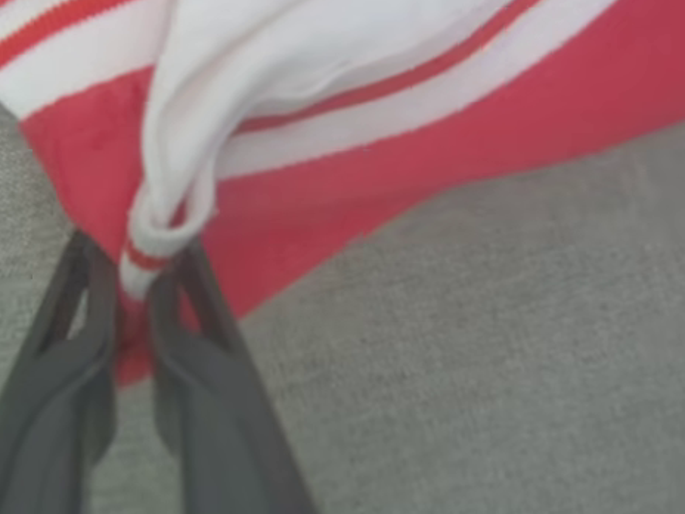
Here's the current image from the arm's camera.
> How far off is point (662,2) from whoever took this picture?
about 177 millimetres
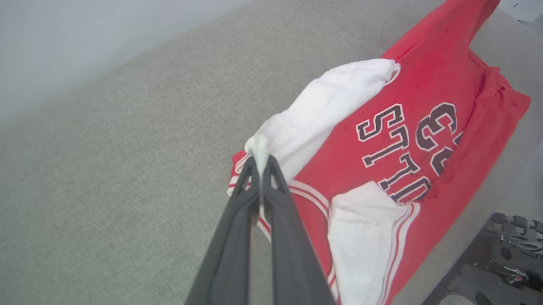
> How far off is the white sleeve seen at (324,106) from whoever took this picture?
about 151 millimetres
